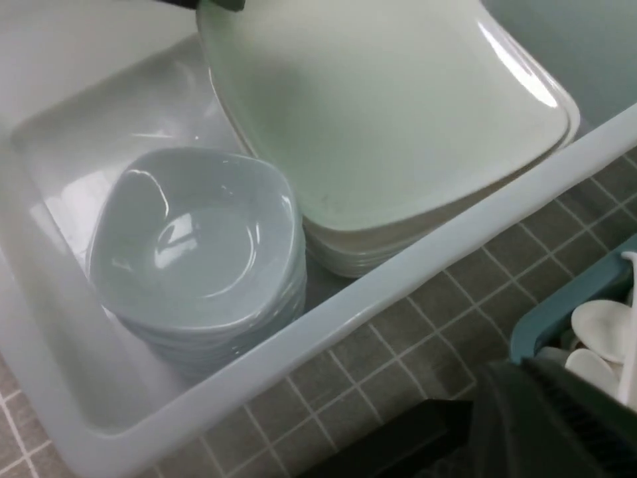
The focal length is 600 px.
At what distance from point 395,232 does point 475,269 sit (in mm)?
94

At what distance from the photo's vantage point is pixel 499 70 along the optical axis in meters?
0.48

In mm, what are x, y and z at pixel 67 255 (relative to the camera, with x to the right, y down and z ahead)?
(-208, 13, 493)

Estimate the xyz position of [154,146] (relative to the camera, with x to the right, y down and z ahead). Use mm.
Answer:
(-149, -84, 546)

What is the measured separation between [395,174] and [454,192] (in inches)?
1.81

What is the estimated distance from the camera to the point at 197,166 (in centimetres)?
39.0

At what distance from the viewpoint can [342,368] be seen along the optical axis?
456mm

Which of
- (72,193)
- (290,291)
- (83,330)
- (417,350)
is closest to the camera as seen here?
(290,291)

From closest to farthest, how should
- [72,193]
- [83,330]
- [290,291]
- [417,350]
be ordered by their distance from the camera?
[290,291]
[83,330]
[417,350]
[72,193]

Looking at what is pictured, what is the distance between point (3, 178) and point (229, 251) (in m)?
0.22

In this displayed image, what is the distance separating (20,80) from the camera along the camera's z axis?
0.53 meters

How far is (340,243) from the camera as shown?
0.43 meters

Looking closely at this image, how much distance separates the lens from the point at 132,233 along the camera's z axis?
0.37 meters

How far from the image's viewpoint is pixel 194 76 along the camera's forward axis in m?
0.58

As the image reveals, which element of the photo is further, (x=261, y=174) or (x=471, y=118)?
(x=471, y=118)

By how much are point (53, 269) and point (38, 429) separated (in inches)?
4.81

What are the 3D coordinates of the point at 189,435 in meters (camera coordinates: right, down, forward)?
(-0.067, 0.102, 0.310)

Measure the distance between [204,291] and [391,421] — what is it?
161 millimetres

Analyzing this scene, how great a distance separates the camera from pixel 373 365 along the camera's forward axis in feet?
1.49

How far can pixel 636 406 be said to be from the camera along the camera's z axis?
0.36 meters

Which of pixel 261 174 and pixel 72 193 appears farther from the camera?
pixel 72 193

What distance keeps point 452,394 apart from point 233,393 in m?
0.20

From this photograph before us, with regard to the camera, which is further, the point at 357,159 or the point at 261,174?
the point at 357,159
